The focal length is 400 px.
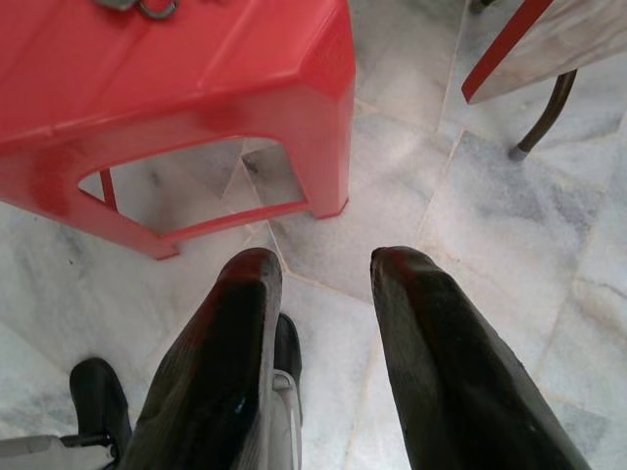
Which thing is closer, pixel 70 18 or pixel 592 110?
pixel 70 18

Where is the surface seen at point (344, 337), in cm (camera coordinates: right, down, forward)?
(6.2, 17.3, 64.2)

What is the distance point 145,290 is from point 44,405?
0.24 meters

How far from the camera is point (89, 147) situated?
237 mm

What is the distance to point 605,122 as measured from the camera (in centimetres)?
67.6

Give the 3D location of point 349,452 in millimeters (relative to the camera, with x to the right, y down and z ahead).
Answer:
(69, 356, 627)

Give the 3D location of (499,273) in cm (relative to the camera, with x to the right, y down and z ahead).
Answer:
(32.5, 7.1, 65.6)

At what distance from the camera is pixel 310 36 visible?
0.22 meters

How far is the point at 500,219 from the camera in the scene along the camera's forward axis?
66.2 centimetres

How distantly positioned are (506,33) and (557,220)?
451 mm

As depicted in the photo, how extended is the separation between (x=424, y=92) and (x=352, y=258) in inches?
12.41

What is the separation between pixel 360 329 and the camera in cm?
64.3

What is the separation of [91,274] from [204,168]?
25.3 cm

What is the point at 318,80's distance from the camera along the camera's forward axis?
228 millimetres

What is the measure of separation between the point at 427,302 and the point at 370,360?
0.61 metres

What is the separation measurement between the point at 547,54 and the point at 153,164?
1.876ft

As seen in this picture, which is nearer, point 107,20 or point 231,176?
point 107,20

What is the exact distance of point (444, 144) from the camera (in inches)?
26.38

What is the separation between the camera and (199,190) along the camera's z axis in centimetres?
66.0

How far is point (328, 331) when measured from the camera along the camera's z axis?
2.107 feet
